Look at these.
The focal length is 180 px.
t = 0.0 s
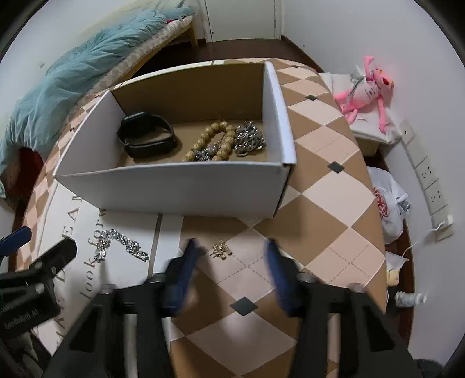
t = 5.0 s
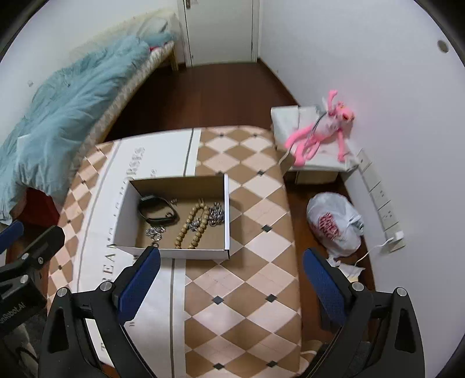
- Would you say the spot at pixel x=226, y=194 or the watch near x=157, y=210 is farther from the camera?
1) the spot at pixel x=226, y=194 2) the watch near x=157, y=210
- 2
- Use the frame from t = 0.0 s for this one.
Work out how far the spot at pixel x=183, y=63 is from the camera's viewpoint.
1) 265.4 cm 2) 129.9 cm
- 2
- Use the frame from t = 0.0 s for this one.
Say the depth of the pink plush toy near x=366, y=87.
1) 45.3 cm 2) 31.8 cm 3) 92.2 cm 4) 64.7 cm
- 1
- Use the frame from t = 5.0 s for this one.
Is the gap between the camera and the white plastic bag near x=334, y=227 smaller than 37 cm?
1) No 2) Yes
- 1
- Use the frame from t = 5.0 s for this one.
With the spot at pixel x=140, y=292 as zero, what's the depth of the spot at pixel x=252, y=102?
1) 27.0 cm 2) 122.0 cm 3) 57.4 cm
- 2
